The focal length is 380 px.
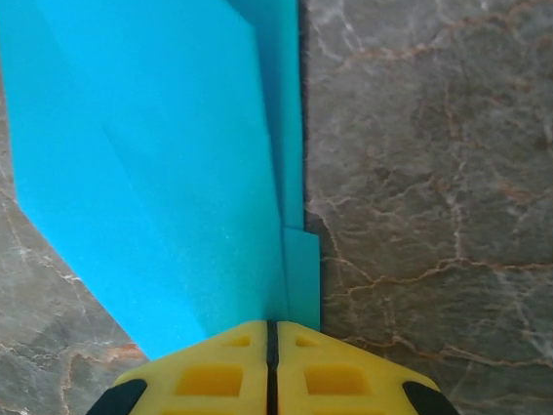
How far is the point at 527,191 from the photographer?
6.2cm

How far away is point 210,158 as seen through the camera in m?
0.083

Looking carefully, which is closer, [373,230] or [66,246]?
[373,230]

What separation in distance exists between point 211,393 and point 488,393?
54 millimetres

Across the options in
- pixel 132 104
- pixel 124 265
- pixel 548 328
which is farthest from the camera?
pixel 124 265

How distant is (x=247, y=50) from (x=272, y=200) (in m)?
0.030

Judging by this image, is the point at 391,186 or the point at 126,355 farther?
the point at 126,355

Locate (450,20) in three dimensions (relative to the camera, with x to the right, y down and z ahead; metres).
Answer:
(0.028, -0.030, 0.060)

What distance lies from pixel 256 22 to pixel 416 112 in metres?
0.033

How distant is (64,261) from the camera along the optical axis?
0.424ft

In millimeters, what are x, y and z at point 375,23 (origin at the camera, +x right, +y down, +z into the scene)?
(17, -32, 65)

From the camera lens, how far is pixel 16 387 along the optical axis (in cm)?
17.7

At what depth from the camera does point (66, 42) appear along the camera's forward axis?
0.308 ft

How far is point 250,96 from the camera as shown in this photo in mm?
74

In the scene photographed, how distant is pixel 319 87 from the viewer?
0.073m

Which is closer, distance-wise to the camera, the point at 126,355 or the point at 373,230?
the point at 373,230

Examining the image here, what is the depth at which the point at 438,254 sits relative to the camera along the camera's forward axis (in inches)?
2.82

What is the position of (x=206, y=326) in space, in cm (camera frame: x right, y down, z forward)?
(-1.9, 3.1, 10.2)

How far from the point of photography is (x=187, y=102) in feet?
0.264

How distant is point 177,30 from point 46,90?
51 mm

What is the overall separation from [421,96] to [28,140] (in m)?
0.111

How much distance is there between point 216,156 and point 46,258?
0.298 ft

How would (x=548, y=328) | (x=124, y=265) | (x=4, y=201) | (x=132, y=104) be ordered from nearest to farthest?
(x=548, y=328), (x=132, y=104), (x=124, y=265), (x=4, y=201)
